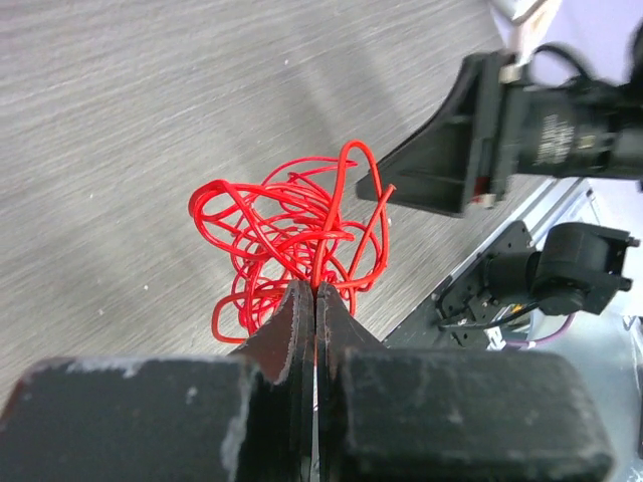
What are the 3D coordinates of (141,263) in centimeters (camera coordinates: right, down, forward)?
(-13.8, 1.6, 29.9)

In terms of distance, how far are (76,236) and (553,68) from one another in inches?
25.73

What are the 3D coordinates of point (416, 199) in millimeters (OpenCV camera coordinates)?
(66, -31, 276)

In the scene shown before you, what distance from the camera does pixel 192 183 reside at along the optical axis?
12.83 inches

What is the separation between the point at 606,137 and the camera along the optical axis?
0.771ft

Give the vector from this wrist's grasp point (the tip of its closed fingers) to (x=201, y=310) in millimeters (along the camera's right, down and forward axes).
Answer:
(-94, 36, 168)

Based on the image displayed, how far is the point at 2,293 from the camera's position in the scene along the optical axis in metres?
0.255

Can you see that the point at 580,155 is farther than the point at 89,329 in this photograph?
No

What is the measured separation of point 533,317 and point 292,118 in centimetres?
41.7

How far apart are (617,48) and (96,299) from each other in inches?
26.58

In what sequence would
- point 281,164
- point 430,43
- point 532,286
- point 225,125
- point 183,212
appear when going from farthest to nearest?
point 430,43 > point 532,286 > point 281,164 > point 225,125 > point 183,212

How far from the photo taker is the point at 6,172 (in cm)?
26.3

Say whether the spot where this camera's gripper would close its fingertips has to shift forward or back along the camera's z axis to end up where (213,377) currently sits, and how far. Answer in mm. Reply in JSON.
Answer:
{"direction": "back", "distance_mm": 116}

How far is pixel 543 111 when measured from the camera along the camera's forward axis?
0.239 meters

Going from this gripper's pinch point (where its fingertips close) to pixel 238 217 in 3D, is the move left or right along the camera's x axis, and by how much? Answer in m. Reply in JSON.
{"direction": "left", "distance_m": 0.069}

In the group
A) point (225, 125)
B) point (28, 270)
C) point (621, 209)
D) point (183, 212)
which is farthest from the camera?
point (621, 209)

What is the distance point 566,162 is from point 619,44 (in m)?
0.419

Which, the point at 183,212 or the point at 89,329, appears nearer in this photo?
the point at 89,329

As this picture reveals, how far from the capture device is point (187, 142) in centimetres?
32.7

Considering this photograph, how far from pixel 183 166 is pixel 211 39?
12.1 centimetres

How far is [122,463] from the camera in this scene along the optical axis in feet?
0.095

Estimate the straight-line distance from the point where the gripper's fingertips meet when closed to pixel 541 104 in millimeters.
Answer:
195

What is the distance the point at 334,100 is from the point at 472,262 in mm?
258

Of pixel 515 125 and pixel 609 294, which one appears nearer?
pixel 515 125

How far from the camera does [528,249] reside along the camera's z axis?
1.750 ft

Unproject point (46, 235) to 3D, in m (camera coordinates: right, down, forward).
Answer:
(-0.191, -0.005, 0.271)

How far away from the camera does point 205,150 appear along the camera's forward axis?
33.5 centimetres
